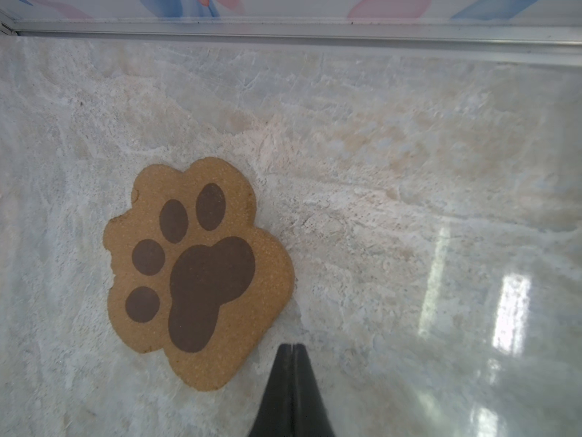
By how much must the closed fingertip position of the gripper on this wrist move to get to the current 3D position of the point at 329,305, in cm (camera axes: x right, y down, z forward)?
(2.1, -0.9, 3.0)

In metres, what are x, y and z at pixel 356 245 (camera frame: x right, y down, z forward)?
(0.033, 0.013, 0.124)

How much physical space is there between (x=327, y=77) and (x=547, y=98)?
100mm

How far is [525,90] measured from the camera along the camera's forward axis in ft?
0.362

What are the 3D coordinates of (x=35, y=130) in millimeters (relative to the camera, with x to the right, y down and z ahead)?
(-207, -67, 198)

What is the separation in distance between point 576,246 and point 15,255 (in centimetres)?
34.6

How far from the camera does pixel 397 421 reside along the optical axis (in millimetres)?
112

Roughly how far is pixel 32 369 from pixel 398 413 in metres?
0.244

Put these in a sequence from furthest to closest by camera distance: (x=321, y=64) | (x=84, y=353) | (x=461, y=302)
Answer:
(x=84, y=353) > (x=321, y=64) > (x=461, y=302)

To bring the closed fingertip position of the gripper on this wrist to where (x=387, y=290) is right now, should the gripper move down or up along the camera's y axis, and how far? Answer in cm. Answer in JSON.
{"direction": "up", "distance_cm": 1.8}

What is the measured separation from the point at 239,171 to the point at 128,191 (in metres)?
0.084

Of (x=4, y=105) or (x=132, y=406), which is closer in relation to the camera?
(x=132, y=406)

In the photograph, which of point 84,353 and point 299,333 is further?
point 84,353

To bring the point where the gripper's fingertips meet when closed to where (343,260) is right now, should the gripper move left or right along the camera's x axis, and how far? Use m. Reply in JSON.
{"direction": "right", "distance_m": 0.027}

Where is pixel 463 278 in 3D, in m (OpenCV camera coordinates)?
(0.078, 0.025, 0.110)

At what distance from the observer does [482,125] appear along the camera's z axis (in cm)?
11.3

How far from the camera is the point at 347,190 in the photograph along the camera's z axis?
0.417ft

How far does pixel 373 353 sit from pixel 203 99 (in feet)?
0.547

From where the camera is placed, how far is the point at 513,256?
0.106 m

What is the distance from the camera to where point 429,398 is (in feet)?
0.358

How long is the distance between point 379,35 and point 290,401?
8.23 inches

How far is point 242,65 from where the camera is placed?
0.496 ft

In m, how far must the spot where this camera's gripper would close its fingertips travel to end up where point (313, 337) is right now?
0.034

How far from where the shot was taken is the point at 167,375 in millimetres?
145

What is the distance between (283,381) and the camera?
0.072 metres

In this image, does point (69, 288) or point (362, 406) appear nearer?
point (362, 406)

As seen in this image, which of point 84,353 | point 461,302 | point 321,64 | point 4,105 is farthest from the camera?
point 4,105
